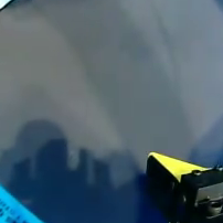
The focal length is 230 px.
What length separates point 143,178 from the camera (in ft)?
1.09

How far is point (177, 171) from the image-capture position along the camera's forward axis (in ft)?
0.31

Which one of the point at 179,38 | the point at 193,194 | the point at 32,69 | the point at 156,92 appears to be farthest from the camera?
the point at 179,38

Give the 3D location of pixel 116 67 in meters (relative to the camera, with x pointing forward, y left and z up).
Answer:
(0.352, -0.008, 0.066)

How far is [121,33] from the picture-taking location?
364 millimetres

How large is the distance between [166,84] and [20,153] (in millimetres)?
242

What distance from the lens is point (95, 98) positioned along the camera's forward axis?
33.6cm

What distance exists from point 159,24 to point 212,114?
0.18 m

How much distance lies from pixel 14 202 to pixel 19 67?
0.630 ft

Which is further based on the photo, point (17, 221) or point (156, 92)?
point (156, 92)

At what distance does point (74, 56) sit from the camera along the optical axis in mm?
339

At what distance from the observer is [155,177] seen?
109 mm

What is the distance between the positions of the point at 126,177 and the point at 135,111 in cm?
9.6

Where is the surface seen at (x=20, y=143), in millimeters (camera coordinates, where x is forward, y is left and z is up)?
(300, 121, -48)

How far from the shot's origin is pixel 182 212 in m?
0.08

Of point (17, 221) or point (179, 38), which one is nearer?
point (17, 221)

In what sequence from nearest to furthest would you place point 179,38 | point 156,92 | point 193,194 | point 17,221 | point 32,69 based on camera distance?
point 193,194, point 17,221, point 32,69, point 156,92, point 179,38

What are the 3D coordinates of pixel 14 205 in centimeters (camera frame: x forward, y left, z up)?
(26.0, 11.3, -12.4)

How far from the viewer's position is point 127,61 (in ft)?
1.18

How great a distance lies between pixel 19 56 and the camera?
320 mm

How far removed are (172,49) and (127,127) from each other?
157mm

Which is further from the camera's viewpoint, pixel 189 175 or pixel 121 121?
pixel 121 121

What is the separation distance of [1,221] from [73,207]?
123mm
